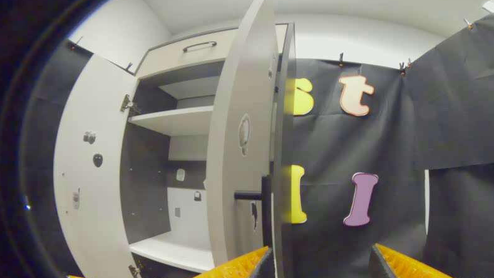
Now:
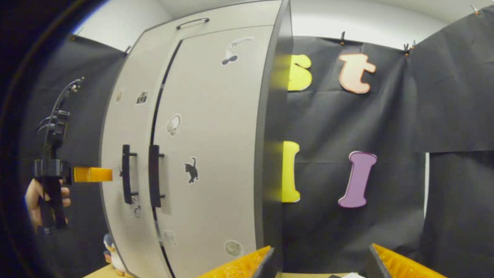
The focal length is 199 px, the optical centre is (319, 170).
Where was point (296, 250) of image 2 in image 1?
[306, 268]
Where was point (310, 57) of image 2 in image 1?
[311, 80]
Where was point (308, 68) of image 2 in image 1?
[309, 92]
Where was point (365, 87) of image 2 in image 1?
[365, 109]
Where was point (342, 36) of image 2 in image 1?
[340, 57]
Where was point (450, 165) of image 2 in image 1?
[448, 181]
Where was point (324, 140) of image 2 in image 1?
[328, 163]
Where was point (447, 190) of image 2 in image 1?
[447, 204]
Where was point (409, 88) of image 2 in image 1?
[406, 108]
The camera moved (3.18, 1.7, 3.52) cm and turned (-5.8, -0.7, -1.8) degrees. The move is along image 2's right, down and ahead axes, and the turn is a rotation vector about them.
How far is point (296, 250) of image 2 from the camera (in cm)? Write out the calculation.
Same point in image 1: (306, 268)
Lens distortion: too large to triangulate
Estimated depth ≈ 88.0 cm
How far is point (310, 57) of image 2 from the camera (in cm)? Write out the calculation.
Same point in image 1: (311, 80)
Lens distortion: too large to triangulate
Estimated depth ≈ 86.1 cm
